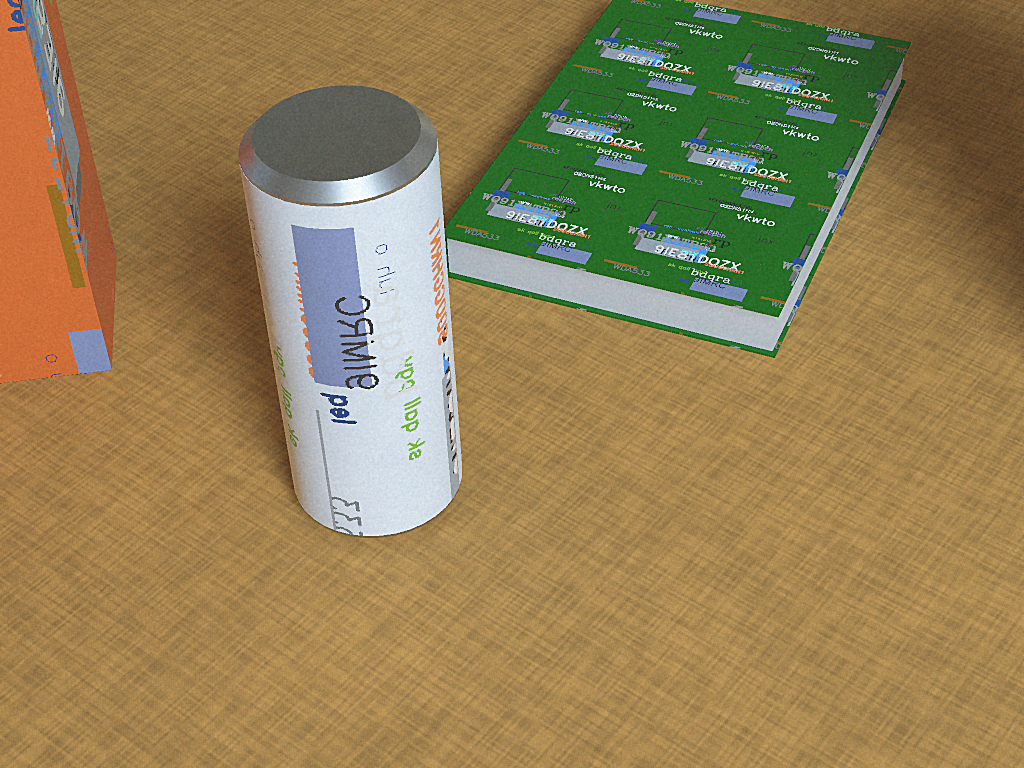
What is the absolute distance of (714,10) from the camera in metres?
0.722

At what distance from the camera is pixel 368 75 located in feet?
2.394

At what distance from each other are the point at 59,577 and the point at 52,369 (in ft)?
0.304

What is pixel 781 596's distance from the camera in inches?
20.17

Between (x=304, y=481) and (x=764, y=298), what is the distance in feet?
0.554

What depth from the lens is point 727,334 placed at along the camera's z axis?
1.950 ft

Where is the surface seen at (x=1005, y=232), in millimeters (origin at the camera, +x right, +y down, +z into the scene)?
(181, -55, 636)

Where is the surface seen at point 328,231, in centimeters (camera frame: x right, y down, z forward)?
(-4.8, -4.0, 45.1)

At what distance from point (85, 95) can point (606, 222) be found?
246 millimetres

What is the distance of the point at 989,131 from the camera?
0.684 metres

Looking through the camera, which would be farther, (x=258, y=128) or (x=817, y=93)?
(x=817, y=93)

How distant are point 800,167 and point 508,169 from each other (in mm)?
107

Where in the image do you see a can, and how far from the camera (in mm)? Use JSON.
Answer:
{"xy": [357, 305], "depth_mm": 468}

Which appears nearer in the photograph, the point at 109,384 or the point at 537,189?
the point at 109,384

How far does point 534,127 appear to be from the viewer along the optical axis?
0.663m

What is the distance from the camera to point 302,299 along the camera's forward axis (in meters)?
0.469

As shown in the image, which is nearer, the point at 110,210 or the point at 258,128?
the point at 258,128

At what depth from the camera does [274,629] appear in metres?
0.510
